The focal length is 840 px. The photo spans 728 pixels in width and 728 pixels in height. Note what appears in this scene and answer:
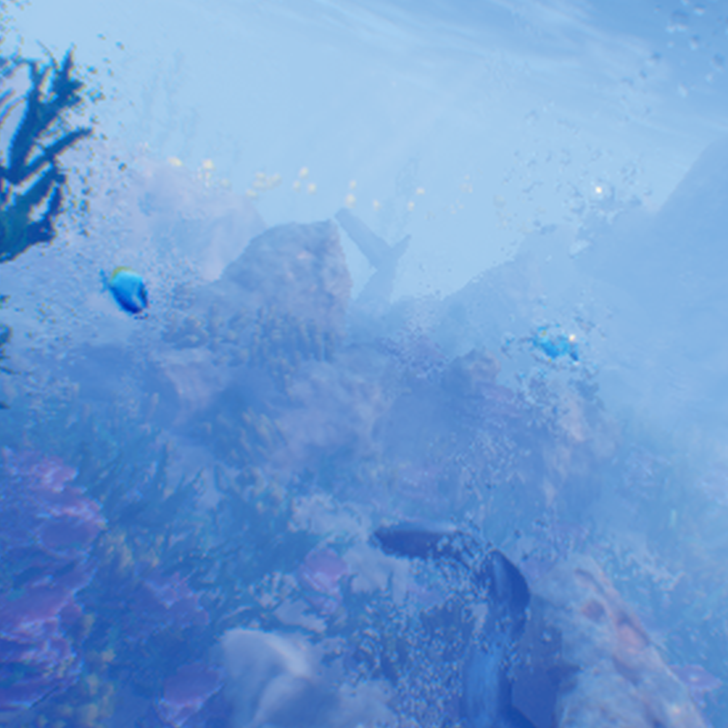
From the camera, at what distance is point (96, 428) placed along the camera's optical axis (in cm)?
1472

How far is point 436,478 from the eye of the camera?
1541 centimetres

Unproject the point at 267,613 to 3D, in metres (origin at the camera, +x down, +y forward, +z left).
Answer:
(3.37, 12.11, 1.21)

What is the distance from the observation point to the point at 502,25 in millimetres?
30302

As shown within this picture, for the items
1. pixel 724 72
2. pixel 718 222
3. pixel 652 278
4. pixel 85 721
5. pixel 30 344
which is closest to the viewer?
pixel 85 721

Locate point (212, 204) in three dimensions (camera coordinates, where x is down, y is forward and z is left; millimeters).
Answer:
(-4726, 25192, 4230)

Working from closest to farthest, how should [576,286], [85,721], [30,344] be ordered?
[85,721]
[30,344]
[576,286]

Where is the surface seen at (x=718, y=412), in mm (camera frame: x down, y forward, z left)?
(1549, 26038, -11528)

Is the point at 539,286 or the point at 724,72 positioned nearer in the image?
the point at 724,72

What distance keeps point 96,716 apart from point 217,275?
13.0 meters

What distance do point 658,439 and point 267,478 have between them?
10.8 m

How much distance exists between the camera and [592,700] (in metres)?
8.48

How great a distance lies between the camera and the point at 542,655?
991 cm

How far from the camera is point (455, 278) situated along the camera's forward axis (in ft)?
206

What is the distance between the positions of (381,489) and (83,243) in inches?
422

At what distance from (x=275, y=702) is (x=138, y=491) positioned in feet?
13.5

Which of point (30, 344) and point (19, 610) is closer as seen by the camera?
point (19, 610)

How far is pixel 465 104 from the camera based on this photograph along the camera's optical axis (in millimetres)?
59407

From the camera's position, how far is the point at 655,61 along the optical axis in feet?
89.3

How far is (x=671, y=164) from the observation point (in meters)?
51.8

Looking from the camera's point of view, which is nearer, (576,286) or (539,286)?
(539,286)

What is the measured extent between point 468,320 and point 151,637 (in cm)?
2066

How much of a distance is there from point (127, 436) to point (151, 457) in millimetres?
545
